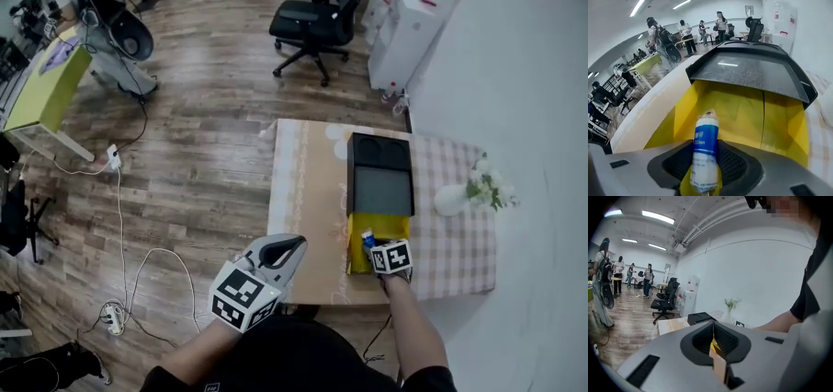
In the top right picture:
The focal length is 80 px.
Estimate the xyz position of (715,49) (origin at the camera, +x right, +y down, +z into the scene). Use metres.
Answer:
(0.018, -0.143, 0.206)

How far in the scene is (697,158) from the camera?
7.4 centimetres

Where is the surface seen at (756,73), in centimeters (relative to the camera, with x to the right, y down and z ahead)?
(7.8, -4.2, 11.9)

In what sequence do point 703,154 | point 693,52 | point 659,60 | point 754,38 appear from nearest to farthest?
point 703,154 → point 754,38 → point 659,60 → point 693,52

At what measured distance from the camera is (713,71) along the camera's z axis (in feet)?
0.46

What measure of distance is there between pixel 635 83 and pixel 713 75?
366.3cm

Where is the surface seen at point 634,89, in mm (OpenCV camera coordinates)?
(-2821, -371, 2085)

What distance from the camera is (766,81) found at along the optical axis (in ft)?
0.34

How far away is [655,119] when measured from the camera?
16.2cm

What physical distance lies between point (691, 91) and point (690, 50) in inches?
167.90

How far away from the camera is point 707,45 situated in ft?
13.65

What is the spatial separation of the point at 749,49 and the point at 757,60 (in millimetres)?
48

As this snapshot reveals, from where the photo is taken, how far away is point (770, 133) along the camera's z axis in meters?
0.10

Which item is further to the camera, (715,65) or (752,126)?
(715,65)

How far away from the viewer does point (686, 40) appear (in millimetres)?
2811

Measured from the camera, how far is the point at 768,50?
0.528ft

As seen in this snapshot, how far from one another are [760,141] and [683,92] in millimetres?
215

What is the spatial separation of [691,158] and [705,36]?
5.33m

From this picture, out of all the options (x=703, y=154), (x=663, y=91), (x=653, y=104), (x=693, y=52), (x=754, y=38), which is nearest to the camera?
(x=703, y=154)

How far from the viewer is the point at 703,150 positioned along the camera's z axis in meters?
0.08

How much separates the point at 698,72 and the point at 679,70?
0.23 meters

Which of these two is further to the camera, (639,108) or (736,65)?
(639,108)

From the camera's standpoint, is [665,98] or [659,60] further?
[659,60]
